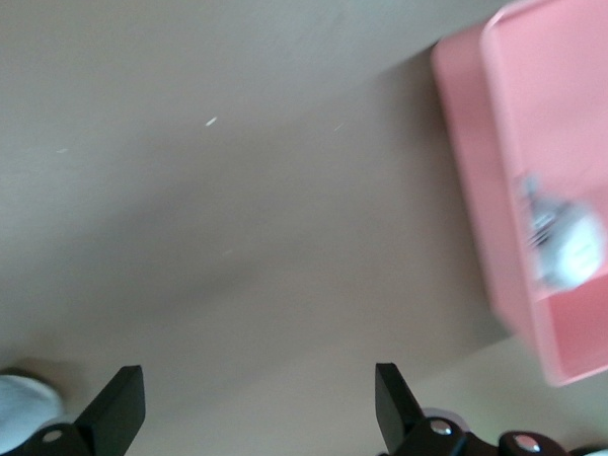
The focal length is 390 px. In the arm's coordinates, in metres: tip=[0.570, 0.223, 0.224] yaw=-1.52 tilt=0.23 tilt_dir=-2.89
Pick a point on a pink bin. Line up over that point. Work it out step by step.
Pink bin: at (523, 76)
Going straight down, the gripper lands at: (260, 212)
Gap right in the picture ≈ 0.242 m
Gap up in the picture ≈ 0.120 m
Picture right, in the arm's axes = (cos(yaw), sin(yaw)) = (cos(-1.52), sin(-1.52)) = (0.051, -0.999)
Picture up, in the arm's axes = (-sin(yaw), cos(yaw)) = (0.999, 0.051)
Move = gap right × picture right + gap up × picture up = 0.242 × (0.051, -0.999) + 0.120 × (0.999, 0.051) = (0.132, -0.236) m
New position = tip + move = (0.570, 0.223) + (0.132, -0.236) = (0.702, -0.013) m
Distance to move = √(0.132² + (-0.236)²) = 0.270 m
Lined up before the move (within 0.02 m)? 0.270 ≥ 0.02, so no
